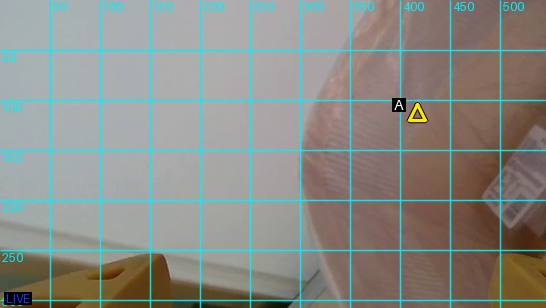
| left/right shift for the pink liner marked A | Right by 8.0 cm. |
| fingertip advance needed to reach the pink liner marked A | 29.4 cm. |
